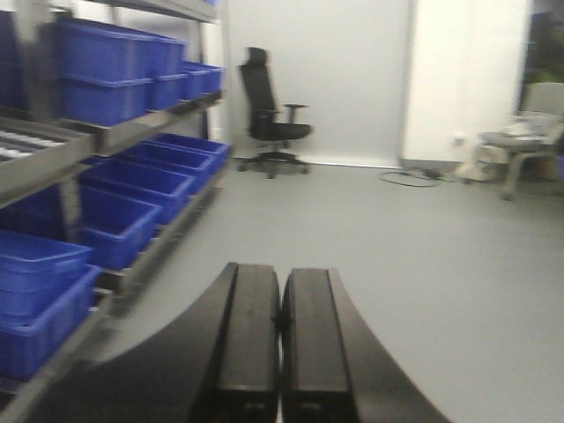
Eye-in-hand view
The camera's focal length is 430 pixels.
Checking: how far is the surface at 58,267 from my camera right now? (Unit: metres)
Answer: around 1.15 metres
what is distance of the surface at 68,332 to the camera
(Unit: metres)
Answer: around 1.22 metres
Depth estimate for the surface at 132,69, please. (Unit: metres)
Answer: around 1.58 metres
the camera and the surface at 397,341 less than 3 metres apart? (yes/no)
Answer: yes
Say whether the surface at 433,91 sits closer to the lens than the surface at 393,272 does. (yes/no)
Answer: no
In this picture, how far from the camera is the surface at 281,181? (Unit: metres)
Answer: around 3.45 metres
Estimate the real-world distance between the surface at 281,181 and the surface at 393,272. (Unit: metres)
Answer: around 1.57 metres
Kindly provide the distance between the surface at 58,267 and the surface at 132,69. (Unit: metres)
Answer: around 0.77 metres
